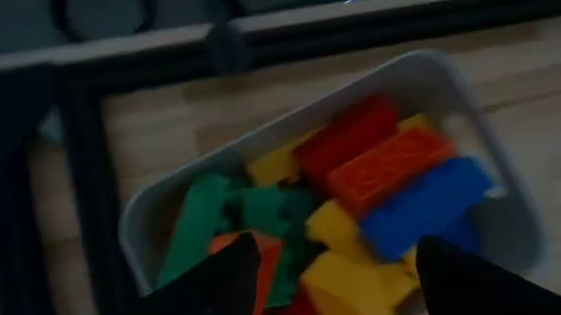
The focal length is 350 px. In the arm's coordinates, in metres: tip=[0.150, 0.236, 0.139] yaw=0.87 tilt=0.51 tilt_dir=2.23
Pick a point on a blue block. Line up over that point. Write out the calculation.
Blue block: at (418, 213)
Spot straight below the gripper: (319, 251)
Gap right in the image ≈ 0.042 m
Gap up in the image ≈ 0.016 m
Image right, in the arm's axes = (cos(yaw), sin(yaw)) = (cos(0.87), sin(0.87)) = (0.645, 0.764)
Image up, in the arm's axes = (-sin(yaw), cos(yaw)) = (-0.764, 0.645)
Move = gap right × image right + gap up × image up = 0.042 × (0.645, 0.764) + 0.016 × (-0.764, 0.645) = (0.015, 0.042) m
Target = tip + move = (0.150, 0.236) + (0.015, 0.042) = (0.165, 0.278) m
Length of the move = √(0.015² + 0.042²) = 0.045 m
Lined up before the move (within 0.02 m)? 0.045 ≥ 0.02, so no
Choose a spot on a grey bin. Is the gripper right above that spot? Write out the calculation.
Grey bin: at (418, 78)
Spot straight below the gripper: (319, 251)
Gap right in the image ≈ 0.062 m
Gap up in the image ≈ 0.098 m
Image right, in the arm's axes = (cos(yaw), sin(yaw)) = (cos(0.87), sin(0.87)) = (0.645, 0.764)
Image up, in the arm's axes = (-sin(yaw), cos(yaw)) = (-0.764, 0.645)
Move = gap right × image right + gap up × image up = 0.062 × (0.645, 0.764) + 0.098 × (-0.764, 0.645) = (-0.035, 0.111) m
Target = tip + move = (0.150, 0.236) + (-0.035, 0.111) = (0.115, 0.347) m
Length of the move = √((-0.035)² + 0.111²) = 0.116 m
Lined up (within 0.02 m)? 0.116 ≥ 0.02, so no
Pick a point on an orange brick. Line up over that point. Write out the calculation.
Orange brick: at (374, 175)
Spot straight below the gripper: (319, 251)
Gap right in the image ≈ 0.032 m
Gap up in the image ≈ 0.039 m
Image right, in the arm's axes = (cos(yaw), sin(yaw)) = (cos(0.87), sin(0.87)) = (0.645, 0.764)
Image up, in the arm's axes = (-sin(yaw), cos(yaw)) = (-0.764, 0.645)
Move = gap right × image right + gap up × image up = 0.032 × (0.645, 0.764) + 0.039 × (-0.764, 0.645) = (-0.009, 0.050) m
Target = tip + move = (0.150, 0.236) + (-0.009, 0.050) = (0.141, 0.286) m
Length of the move = √((-0.009)² + 0.050²) = 0.051 m
Lined up before the move (within 0.02 m)? 0.051 ≥ 0.02, so no
